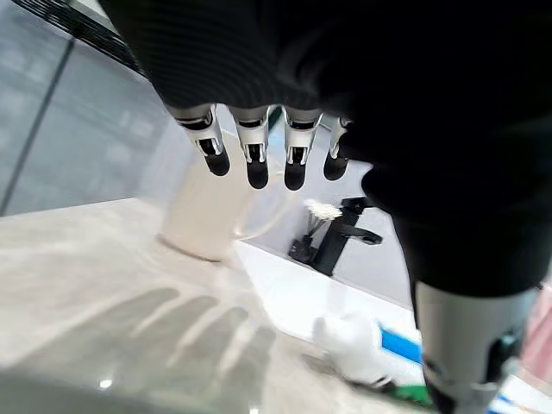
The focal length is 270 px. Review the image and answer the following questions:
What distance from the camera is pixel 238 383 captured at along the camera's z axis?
0.442ft

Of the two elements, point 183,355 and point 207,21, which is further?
point 183,355

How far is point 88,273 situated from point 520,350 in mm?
213

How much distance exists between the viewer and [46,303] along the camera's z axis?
5.07 inches

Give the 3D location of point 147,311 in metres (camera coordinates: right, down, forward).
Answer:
(-0.079, 0.052, 0.161)

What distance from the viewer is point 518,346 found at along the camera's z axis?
7.6 centimetres

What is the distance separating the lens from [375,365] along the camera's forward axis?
16.4 centimetres

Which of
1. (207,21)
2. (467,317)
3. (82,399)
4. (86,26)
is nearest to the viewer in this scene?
(207,21)

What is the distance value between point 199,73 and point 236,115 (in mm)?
43

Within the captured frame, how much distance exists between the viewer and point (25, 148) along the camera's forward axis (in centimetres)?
43.7

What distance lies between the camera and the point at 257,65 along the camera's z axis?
63 mm

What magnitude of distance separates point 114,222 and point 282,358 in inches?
9.23

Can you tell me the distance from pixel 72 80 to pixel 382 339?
57.5 centimetres

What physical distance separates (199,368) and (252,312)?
0.275ft

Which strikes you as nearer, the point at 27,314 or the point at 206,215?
the point at 27,314

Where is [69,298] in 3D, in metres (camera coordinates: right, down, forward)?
(-0.107, 0.039, 0.138)

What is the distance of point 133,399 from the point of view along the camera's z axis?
10.2cm

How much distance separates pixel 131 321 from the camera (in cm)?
14.6

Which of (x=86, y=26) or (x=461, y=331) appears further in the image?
(x=86, y=26)

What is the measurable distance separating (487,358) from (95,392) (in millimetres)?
131

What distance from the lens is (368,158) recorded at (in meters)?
0.062

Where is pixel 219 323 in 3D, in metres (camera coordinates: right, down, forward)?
(-0.041, 0.068, 0.183)

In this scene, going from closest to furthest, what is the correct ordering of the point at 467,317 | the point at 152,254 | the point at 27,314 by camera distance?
the point at 467,317 < the point at 27,314 < the point at 152,254
